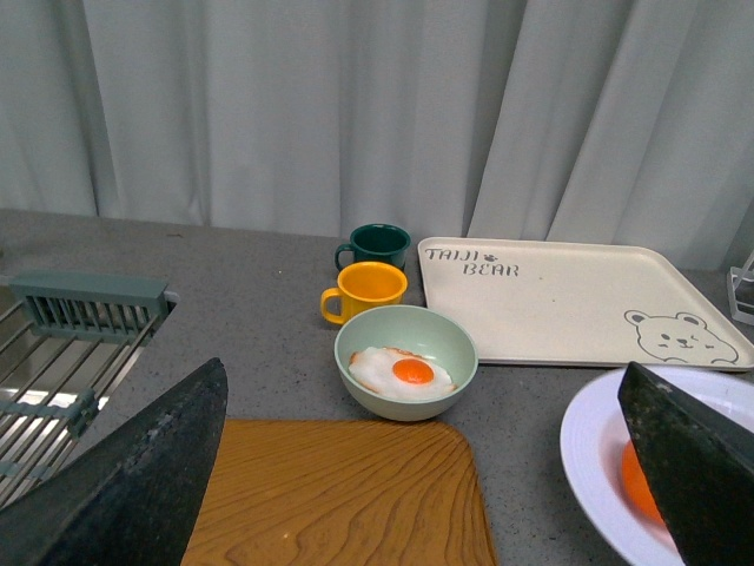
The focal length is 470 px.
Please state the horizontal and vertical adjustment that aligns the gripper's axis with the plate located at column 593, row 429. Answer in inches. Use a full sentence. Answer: The sideways and vertical offset from the gripper's axis to the plate located at column 593, row 429 is 7.0 inches to the right and 9.5 inches down.
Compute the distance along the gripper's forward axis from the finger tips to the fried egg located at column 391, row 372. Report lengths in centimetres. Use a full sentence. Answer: The gripper's remaining advance to be level with the fried egg located at column 391, row 372 is 27.4 centimetres.
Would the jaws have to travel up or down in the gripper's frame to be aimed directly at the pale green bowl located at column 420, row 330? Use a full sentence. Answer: For pointing at the pale green bowl located at column 420, row 330, the required vertical shift in the gripper frame is down.
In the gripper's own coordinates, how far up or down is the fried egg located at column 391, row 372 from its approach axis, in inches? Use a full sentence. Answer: The gripper's vertical error to the fried egg located at column 391, row 372, expressed in its own frame, is 9.0 inches down.
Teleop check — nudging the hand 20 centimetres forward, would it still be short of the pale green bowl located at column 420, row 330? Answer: Yes
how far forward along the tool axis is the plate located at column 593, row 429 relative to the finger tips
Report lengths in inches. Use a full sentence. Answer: The along-axis distance from the fingertips to the plate located at column 593, row 429 works out to 8.3 inches.
